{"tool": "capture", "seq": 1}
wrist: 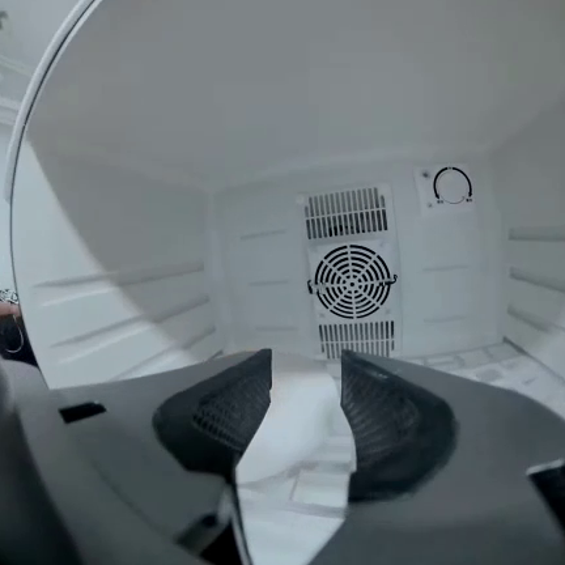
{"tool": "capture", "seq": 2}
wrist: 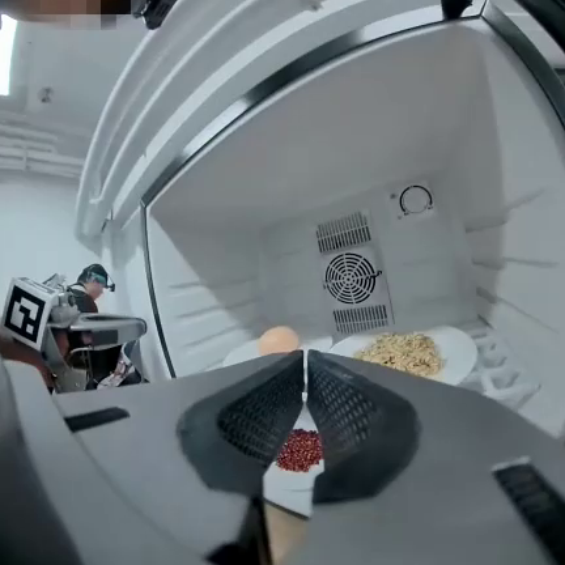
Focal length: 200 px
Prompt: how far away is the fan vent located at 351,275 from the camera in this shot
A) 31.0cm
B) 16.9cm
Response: A

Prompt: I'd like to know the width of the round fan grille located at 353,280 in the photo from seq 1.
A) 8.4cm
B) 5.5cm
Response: A

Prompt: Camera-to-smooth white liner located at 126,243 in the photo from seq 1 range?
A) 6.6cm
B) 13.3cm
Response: B

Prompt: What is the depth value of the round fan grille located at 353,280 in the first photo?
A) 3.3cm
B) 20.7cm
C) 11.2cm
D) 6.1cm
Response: B

